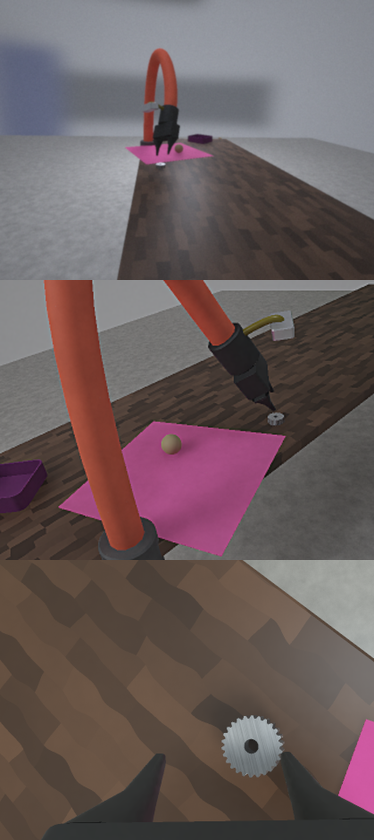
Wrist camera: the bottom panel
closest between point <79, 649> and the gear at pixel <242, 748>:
gear at pixel <242, 748>
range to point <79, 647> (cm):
25.8
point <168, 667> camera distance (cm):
23.1
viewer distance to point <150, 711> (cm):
23.5
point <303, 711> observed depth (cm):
19.8
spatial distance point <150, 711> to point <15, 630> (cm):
13.1
